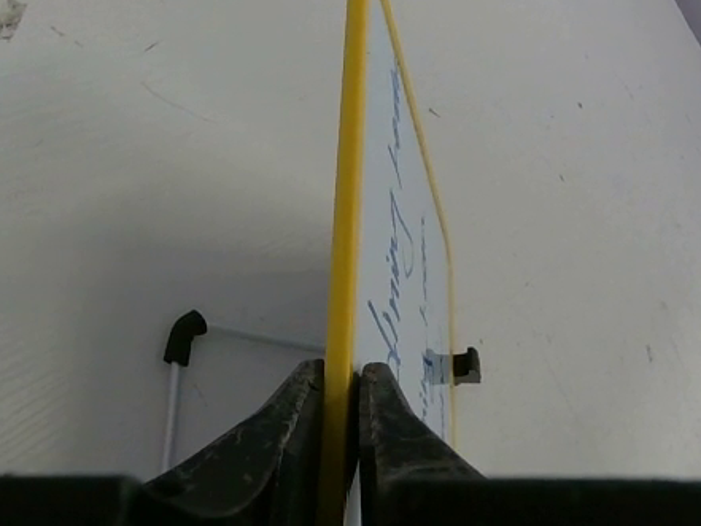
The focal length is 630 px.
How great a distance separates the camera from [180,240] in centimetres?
29.7

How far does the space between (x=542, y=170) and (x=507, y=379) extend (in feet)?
0.624

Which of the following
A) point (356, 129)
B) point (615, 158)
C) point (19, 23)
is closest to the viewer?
point (356, 129)

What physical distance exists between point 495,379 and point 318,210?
0.154 m

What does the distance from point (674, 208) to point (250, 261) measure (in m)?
0.490

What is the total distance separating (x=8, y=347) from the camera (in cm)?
24.0

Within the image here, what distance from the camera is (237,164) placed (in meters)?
0.332

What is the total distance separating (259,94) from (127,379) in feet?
0.582

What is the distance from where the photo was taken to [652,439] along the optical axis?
468mm

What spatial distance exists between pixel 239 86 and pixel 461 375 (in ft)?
0.660

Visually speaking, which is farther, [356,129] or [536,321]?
[536,321]

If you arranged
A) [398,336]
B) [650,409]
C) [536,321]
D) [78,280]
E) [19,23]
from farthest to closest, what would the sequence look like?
[650,409], [536,321], [19,23], [78,280], [398,336]

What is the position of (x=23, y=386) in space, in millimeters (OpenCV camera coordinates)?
(-125, 48, 238)

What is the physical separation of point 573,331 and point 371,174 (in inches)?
13.24

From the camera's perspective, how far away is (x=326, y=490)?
0.118 metres

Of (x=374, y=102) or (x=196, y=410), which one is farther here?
(x=196, y=410)

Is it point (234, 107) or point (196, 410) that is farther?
point (234, 107)

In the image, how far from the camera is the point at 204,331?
0.284 m

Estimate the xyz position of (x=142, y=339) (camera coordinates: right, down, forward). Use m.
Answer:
(-0.090, 0.033, 0.270)

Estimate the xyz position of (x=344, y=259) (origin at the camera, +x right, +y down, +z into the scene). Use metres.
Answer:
(-0.001, -0.001, 0.144)

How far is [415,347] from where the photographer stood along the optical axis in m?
0.220

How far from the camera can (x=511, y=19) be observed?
0.553 m

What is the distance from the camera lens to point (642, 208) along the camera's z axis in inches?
22.89
